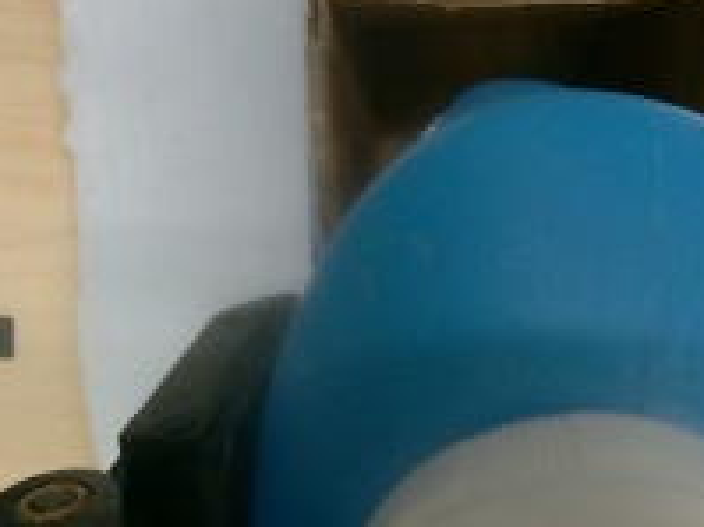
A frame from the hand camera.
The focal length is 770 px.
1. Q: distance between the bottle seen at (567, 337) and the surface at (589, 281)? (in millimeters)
6 millimeters
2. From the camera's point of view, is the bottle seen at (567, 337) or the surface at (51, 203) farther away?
the surface at (51, 203)
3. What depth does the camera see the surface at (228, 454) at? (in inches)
3.0 inches
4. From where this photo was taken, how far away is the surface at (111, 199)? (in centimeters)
36.5 centimeters
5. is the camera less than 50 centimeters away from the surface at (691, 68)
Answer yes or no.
yes
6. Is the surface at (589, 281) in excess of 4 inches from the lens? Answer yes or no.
no
